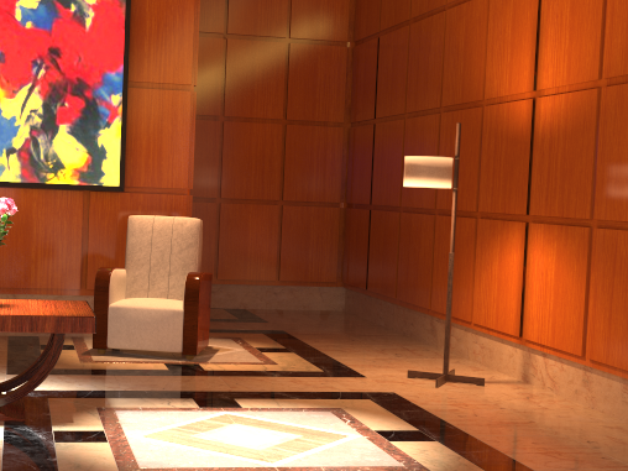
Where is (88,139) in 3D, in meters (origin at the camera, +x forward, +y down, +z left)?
(8.15, -0.73, 1.70)

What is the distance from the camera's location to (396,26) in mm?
9863

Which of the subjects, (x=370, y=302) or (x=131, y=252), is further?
(x=370, y=302)

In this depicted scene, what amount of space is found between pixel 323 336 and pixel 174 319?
1947 millimetres

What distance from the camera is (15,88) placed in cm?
799

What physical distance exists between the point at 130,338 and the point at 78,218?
1.27 m

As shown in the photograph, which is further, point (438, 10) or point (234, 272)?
point (234, 272)

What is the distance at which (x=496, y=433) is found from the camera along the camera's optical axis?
18.5ft

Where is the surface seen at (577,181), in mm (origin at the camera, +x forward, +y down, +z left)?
(6630, -320, -1549)

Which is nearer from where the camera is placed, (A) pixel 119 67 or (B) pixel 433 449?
(B) pixel 433 449

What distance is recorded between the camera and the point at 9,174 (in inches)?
315

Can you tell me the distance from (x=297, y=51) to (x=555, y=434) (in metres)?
6.05

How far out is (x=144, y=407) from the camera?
228 inches

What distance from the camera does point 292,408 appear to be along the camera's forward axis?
235 inches

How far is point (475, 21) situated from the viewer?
815cm

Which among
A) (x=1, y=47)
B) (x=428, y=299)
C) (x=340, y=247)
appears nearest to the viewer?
(x=1, y=47)

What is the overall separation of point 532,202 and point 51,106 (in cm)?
355

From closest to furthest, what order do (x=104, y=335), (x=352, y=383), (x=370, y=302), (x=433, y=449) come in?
(x=433, y=449)
(x=352, y=383)
(x=104, y=335)
(x=370, y=302)

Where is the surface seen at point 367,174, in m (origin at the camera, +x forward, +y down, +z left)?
(10.43, -0.57, -0.50)

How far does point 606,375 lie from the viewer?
6348 mm

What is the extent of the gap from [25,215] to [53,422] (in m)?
3.15

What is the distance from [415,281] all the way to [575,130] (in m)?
2.73

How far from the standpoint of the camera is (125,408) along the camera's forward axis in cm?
572
